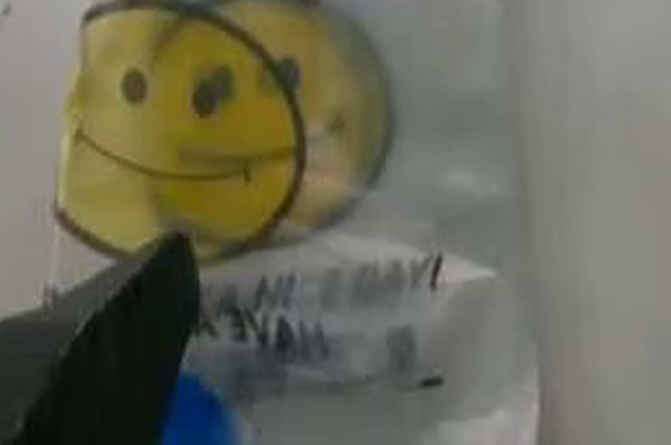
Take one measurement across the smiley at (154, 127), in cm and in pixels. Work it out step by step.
Real size ≈ 13.1 cm
Edges: (64, 118), (304, 142)
Apparent size = √((304 - 64)² + (142 - 118)²) = 241 px
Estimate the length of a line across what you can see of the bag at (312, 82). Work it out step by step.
Real size ≈ 24.2 cm
Edges: (68, 101), (504, 68)
Apparent size = √((504 - 68)² + (101 - 68)²) = 437 px
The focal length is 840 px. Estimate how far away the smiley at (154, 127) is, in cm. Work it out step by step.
Depth = focal length · real size / apparent size = 840 · 13.1 / 241 = 45.7 cm
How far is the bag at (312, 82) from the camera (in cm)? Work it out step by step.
Depth = focal length · real size / apparent size = 840 · 24.2 / 437 = 46.5 cm
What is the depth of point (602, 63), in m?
0.483
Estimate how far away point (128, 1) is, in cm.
47.2
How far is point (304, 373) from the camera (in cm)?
50.8
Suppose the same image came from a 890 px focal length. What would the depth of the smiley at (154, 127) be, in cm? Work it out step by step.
Depth = focal length · real size / apparent size = 890 · 13.1 / 241 = 48.4 cm
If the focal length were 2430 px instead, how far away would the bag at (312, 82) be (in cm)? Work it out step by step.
Depth = focal length · real size / apparent size = 2430 · 24.2 / 437 = 134.6 cm
